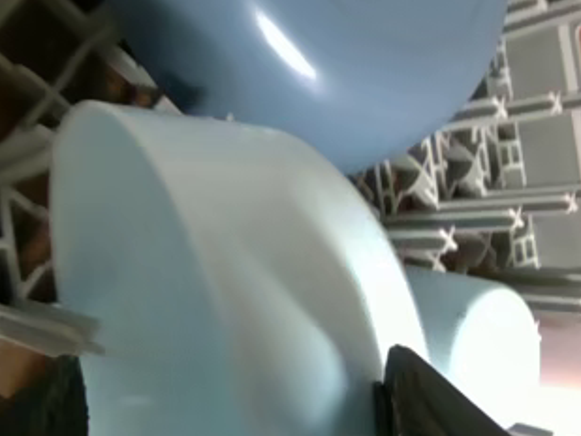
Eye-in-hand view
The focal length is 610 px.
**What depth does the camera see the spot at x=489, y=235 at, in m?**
~0.401 meters

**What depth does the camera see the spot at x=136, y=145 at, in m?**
~0.107 meters

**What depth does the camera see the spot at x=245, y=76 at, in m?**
~0.197 meters

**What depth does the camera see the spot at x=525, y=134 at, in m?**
~0.440 meters

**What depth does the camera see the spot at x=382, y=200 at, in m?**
~0.351 meters

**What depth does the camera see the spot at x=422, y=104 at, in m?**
~0.234 meters

